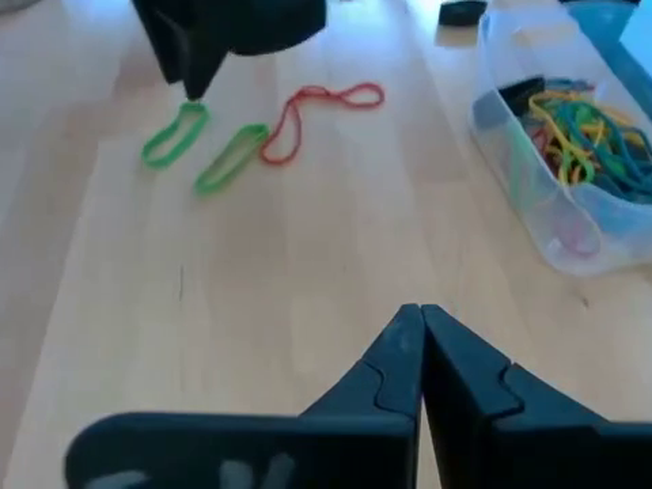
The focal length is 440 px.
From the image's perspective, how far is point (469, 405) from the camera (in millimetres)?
63

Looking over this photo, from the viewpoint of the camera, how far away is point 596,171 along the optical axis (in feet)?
0.99

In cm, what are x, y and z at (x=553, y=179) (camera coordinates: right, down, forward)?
(13.3, -3.8, 24.6)

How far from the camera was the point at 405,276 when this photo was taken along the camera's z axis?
11.00 inches

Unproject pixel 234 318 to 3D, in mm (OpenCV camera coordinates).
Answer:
(-54, 44, 266)

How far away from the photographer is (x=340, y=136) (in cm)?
35.8

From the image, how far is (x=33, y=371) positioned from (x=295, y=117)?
25.1 cm

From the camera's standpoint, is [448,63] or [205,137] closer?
[205,137]

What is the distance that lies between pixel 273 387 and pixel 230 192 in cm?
14.8

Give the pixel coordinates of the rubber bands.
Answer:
(592, 137)

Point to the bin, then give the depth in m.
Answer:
[633,211], 0.215 m

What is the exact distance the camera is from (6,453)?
8.93 inches

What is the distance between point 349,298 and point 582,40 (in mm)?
395

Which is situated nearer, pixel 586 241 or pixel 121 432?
pixel 121 432

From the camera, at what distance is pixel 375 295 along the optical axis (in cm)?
27.2

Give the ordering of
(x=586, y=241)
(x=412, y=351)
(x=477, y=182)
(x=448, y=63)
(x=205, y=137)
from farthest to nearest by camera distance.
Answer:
1. (x=448, y=63)
2. (x=205, y=137)
3. (x=477, y=182)
4. (x=586, y=241)
5. (x=412, y=351)

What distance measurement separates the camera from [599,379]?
235mm

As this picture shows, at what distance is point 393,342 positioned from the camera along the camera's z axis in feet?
0.27

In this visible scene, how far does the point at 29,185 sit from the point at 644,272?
433 mm

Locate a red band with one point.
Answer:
[314,93]
